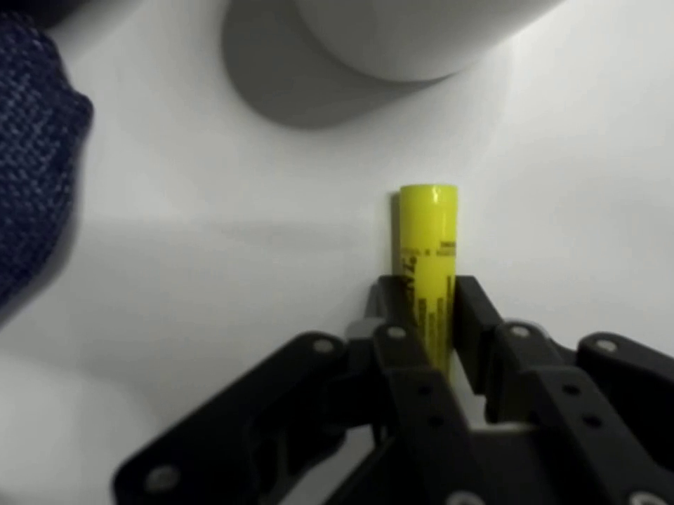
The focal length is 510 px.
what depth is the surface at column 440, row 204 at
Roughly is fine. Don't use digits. sixteen centimetres
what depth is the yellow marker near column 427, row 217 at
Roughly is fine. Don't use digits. sixteen centimetres
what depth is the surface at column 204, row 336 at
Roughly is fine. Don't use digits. seventeen centimetres
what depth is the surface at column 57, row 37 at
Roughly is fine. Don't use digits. sixteen centimetres
